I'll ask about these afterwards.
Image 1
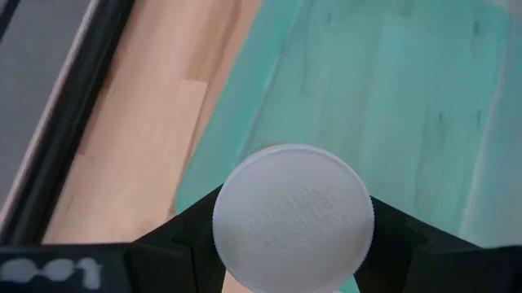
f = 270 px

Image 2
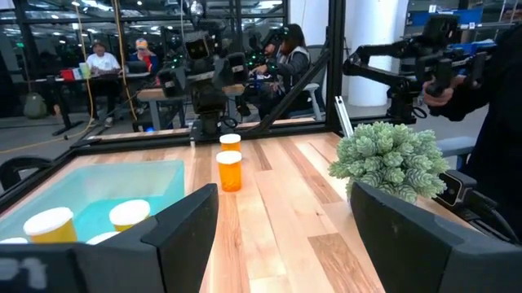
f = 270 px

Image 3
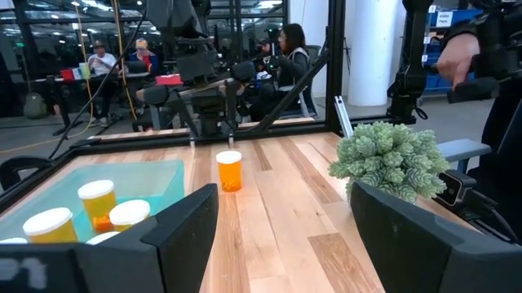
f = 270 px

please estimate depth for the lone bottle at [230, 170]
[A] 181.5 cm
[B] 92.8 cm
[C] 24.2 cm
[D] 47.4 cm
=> D
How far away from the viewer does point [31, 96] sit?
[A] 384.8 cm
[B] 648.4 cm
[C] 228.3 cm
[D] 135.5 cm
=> A
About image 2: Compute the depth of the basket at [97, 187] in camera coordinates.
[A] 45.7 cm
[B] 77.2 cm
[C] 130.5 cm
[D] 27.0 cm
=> A
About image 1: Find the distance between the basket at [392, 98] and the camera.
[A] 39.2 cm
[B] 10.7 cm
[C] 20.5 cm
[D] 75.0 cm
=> C
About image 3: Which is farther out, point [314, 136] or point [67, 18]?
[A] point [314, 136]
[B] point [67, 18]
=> B
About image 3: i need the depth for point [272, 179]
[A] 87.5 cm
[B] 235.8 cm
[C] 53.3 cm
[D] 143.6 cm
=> C
